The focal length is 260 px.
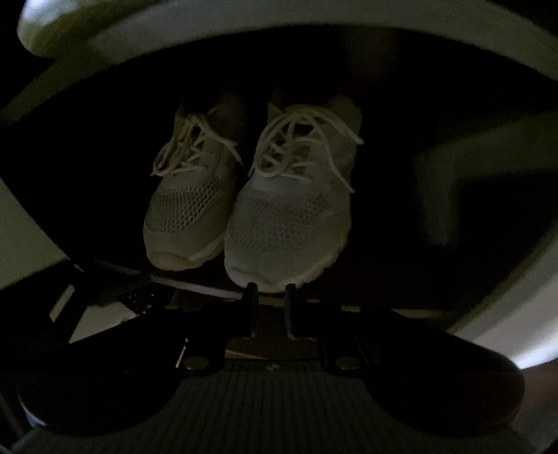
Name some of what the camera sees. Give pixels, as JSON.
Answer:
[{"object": "laces", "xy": [299, 139]}]

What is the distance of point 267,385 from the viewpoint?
5.0 cm

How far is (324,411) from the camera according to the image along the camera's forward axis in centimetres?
4.1

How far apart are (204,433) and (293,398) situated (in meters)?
0.020

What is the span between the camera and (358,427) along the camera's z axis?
0.036m

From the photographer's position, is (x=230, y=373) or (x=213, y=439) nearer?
(x=213, y=439)

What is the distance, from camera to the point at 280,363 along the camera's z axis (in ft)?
0.192

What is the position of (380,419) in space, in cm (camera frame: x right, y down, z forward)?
(2.0, 3.8, 3.7)

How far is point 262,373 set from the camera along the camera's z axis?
0.178ft

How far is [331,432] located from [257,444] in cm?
1.4

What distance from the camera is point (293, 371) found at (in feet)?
0.181

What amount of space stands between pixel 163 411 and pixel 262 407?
0.066 ft

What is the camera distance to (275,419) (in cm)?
4.0

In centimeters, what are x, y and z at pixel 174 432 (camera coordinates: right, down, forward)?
(-1.8, 3.8, 3.3)

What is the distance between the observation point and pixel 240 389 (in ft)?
0.158
